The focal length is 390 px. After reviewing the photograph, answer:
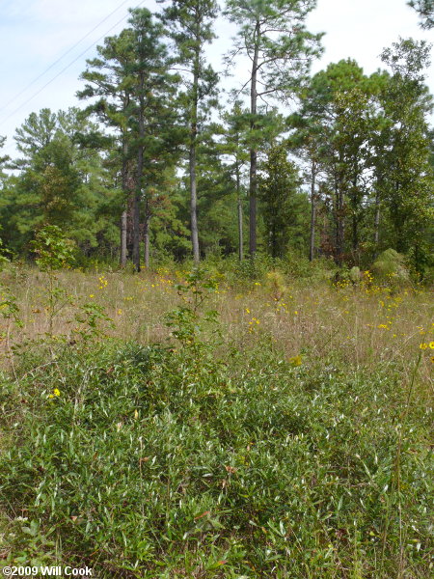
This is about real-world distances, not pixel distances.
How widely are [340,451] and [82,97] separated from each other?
20.6 m

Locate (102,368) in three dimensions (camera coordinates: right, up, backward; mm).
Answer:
(-905, -623, -3113)

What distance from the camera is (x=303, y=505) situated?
6.37 ft

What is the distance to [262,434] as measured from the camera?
8.36 ft

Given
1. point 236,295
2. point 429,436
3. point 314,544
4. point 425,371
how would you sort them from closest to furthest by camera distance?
1. point 314,544
2. point 429,436
3. point 425,371
4. point 236,295

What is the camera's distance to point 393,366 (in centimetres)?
377

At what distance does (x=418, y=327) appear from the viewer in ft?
14.6

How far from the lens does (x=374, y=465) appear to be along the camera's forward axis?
222cm

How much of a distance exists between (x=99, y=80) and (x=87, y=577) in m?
20.8

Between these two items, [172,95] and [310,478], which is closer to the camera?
[310,478]

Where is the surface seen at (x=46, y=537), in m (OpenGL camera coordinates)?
(-0.81, -1.18, -1.88)

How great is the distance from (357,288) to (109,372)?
21.0ft

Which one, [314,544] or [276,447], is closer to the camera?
[314,544]

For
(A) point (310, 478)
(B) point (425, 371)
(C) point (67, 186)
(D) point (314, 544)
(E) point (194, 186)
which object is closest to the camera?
(D) point (314, 544)

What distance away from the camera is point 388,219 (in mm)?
12633

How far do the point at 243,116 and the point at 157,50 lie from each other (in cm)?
541

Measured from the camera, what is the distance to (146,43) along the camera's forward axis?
53.7 feet

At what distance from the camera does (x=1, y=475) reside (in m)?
2.15

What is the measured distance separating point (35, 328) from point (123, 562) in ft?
11.0

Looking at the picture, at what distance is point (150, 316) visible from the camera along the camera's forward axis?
541cm

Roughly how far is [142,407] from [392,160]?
1235cm

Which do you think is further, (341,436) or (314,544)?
(341,436)

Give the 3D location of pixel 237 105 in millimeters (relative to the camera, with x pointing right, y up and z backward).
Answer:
(813, 7203, -15406)
